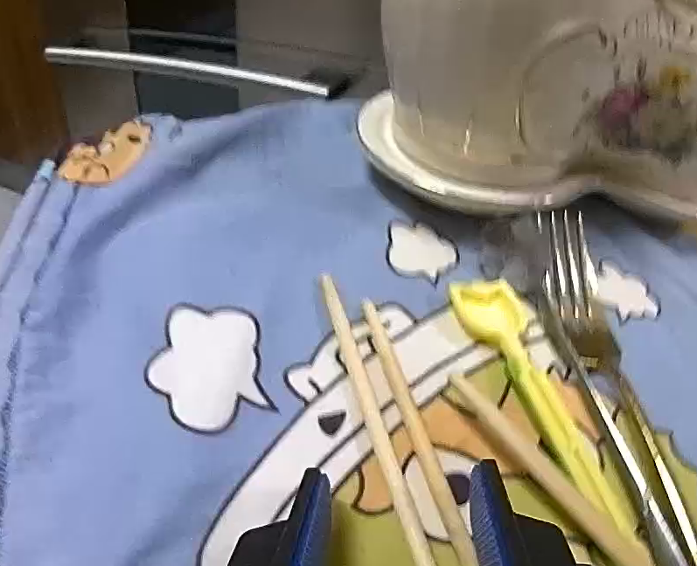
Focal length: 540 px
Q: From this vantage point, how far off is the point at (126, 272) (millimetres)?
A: The picture puts the point at (126, 272) at a depth of 176mm.
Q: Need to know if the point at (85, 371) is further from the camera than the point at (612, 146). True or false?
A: False.
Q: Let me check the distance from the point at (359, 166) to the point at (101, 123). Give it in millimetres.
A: From the point at (359, 166) to the point at (101, 123) it is 711mm.
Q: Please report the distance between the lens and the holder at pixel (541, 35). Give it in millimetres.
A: The camera is separated from the holder at pixel (541, 35) by 143mm.
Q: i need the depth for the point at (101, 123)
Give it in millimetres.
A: The camera depth at the point at (101, 123) is 777mm.
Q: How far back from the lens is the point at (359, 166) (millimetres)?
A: From the lens, the point at (359, 166) is about 229mm away.
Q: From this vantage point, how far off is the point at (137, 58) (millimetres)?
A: Along the camera's viewing axis, the point at (137, 58) is 607mm out.
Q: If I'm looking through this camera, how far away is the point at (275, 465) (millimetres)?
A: The picture puts the point at (275, 465) at a depth of 135mm.
